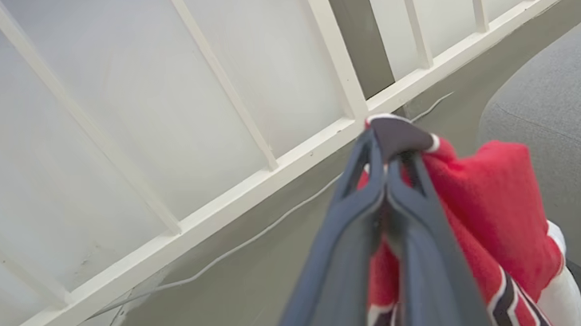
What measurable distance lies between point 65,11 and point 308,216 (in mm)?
617

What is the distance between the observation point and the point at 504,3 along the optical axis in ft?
3.237

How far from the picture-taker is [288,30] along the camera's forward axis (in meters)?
0.921

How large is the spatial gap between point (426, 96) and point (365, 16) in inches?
12.50

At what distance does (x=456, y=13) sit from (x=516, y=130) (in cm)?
75.2

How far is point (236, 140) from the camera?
98.0cm

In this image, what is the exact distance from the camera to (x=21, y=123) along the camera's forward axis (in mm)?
802

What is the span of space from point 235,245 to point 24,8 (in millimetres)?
605

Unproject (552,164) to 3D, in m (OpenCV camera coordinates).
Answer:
(0.348, 0.006, 0.466)

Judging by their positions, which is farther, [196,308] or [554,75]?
[196,308]

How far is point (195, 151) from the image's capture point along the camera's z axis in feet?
3.144

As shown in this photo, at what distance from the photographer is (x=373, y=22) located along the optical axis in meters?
0.929

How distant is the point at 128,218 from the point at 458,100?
2.836 feet

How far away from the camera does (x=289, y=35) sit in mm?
926

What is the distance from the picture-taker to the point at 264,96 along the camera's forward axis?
96.8cm

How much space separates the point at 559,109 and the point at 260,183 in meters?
0.518

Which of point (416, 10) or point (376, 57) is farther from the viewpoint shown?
point (376, 57)

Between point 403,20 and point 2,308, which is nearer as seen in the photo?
point 2,308

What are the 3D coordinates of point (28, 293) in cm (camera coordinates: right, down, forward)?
(-48.0, 23.9, 83.6)

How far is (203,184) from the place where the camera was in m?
1.001

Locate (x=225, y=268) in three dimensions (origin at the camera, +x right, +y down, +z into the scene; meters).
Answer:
(-0.134, 0.223, 0.904)

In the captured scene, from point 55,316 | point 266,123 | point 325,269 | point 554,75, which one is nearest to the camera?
point 325,269

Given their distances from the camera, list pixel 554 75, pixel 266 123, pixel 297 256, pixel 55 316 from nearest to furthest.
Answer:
pixel 554 75
pixel 55 316
pixel 297 256
pixel 266 123
